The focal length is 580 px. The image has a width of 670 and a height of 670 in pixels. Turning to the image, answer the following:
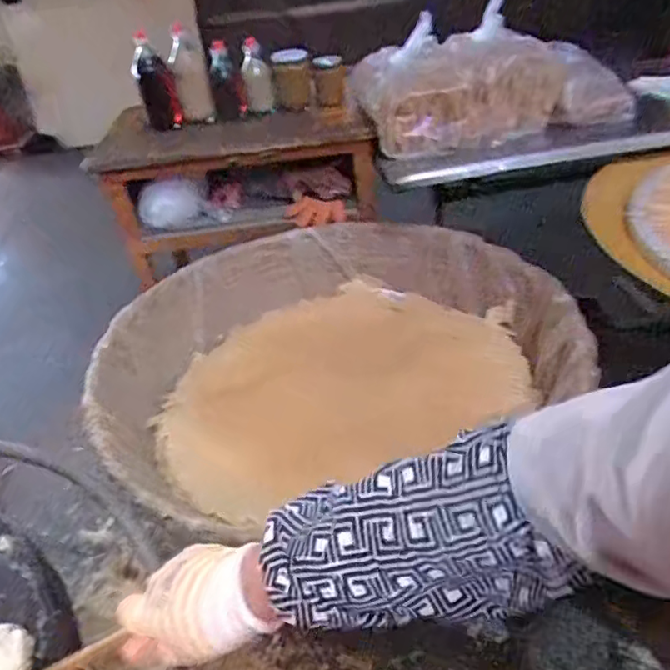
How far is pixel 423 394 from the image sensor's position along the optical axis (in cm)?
106.1

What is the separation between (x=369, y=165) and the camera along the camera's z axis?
1197 millimetres

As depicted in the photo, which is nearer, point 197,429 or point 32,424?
point 197,429

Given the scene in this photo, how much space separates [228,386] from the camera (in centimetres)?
106.5

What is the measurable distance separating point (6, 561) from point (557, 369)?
757 millimetres

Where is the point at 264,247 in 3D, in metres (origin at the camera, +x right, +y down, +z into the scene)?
(-0.150, -0.187, 1.230)

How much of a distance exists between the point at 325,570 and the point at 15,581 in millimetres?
318

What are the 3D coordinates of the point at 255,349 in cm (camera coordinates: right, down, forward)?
(-15.7, 2.9, 114.2)

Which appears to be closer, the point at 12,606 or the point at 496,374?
the point at 12,606

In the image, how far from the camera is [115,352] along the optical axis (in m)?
0.968

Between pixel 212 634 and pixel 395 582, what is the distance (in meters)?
0.145

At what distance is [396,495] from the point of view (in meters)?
0.389

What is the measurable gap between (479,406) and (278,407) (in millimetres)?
359

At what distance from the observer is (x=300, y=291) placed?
1277 millimetres

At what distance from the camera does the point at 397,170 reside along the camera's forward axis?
43.28 inches

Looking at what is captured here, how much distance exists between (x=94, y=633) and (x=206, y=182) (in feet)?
3.056

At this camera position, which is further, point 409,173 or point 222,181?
point 222,181

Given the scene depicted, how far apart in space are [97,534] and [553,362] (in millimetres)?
980

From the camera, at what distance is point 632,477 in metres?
0.270

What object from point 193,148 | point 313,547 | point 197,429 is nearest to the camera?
point 313,547

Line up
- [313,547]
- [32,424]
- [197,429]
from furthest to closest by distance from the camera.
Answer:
[32,424]
[197,429]
[313,547]

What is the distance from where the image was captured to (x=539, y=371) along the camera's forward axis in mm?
928

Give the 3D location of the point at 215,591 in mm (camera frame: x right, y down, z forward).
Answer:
(-90, 193, 435)
